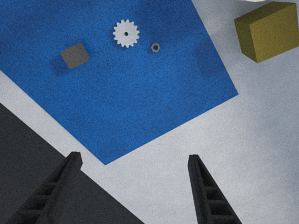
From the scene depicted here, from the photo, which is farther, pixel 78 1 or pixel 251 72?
pixel 251 72

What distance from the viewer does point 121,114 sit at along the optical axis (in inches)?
15.58

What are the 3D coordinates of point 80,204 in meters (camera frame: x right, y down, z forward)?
(-0.696, 0.938, 2.033)

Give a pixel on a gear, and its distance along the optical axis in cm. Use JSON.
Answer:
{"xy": [128, 29], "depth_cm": 30.8}

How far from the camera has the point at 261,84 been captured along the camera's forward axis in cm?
36.4

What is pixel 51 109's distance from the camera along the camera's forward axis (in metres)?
0.391

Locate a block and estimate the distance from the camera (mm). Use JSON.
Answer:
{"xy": [268, 31], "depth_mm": 264}

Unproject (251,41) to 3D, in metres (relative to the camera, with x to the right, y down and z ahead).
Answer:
(0.140, -0.098, 0.276)

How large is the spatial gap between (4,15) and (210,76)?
34.3 cm

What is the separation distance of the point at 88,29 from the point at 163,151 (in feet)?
0.937

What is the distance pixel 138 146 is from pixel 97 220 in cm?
213.5

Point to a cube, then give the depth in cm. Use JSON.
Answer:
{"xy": [75, 55], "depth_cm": 30.9}

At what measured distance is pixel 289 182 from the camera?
1.635 feet

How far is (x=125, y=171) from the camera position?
0.480 m

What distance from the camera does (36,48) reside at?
331mm

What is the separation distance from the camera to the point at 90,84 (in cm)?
36.3

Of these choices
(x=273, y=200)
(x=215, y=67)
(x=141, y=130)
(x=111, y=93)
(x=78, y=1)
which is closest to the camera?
(x=78, y=1)

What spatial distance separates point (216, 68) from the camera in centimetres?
34.7

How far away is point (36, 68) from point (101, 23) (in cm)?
14.1

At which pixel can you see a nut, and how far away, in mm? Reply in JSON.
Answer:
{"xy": [156, 49], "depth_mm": 327}

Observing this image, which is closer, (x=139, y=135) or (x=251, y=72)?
(x=251, y=72)
